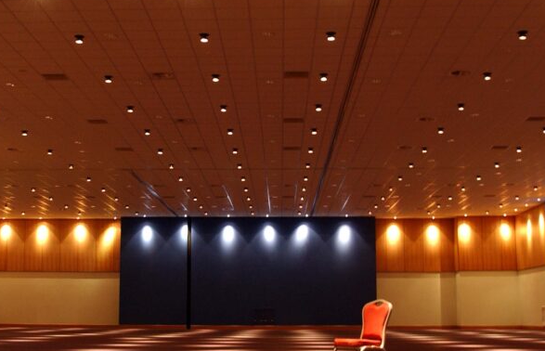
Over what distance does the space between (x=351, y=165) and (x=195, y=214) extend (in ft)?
43.1

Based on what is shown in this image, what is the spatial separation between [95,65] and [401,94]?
20.6 ft

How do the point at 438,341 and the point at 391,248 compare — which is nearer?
the point at 438,341

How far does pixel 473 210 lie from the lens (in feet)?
123

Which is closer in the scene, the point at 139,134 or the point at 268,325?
the point at 139,134

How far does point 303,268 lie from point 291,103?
20.6m

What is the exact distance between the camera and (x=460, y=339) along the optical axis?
23.9 m

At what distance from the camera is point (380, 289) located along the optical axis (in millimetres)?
40014

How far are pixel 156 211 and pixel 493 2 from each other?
2571 cm

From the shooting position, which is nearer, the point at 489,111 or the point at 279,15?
the point at 279,15

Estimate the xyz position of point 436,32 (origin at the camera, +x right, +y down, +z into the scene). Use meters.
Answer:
(2.63, -2.29, 14.05)

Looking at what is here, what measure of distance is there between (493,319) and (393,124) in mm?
21439

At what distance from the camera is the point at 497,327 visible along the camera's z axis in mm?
39317

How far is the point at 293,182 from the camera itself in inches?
1147

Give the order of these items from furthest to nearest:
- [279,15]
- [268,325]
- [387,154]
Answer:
1. [268,325]
2. [387,154]
3. [279,15]

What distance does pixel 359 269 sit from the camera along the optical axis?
3842 centimetres

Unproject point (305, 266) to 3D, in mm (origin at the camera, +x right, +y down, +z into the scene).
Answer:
(1459, 4009, 38370)

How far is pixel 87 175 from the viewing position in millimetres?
28167

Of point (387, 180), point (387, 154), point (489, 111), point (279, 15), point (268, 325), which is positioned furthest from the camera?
point (268, 325)

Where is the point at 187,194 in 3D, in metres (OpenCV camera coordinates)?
(-3.13, 0.70, 31.85)

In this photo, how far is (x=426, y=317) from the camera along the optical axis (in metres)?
40.0

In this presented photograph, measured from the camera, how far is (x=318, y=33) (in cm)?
1401

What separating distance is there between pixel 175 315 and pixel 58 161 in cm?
1433
